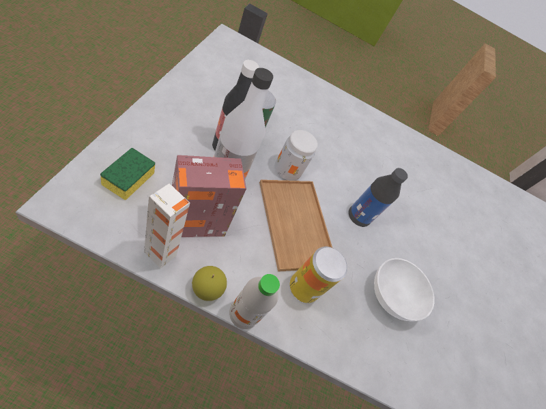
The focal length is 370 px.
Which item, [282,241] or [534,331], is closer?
[282,241]

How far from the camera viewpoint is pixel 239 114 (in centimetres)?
61.8

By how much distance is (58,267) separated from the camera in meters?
1.35

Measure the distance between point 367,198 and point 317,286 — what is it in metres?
0.26

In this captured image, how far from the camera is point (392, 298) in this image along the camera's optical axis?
78.1 cm

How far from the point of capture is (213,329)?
1403 mm

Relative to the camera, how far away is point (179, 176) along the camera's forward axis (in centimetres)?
57.5

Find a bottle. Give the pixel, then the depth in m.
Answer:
[246,123], 0.620 m

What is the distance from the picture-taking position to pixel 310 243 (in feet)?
2.60

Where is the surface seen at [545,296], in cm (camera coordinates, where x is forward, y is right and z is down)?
(93.7, 69.2, 23.5)

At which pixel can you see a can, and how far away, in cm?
[318, 275], 62.4 cm

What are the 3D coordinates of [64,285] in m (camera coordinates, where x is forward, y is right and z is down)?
(1.321, -0.746, 0.292)

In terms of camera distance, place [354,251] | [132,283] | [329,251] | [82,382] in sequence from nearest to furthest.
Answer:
[329,251]
[354,251]
[82,382]
[132,283]

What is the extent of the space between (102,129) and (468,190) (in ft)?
5.09

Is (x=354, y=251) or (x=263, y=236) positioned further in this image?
(x=354, y=251)

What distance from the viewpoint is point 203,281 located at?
2.035 ft

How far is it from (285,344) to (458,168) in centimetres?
79.4

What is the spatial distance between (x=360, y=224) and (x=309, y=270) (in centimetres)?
26.8

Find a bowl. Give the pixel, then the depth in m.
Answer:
[403,290], 0.801 m

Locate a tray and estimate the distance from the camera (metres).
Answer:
(293,221), 0.809 metres

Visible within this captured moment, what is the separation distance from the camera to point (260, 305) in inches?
22.17
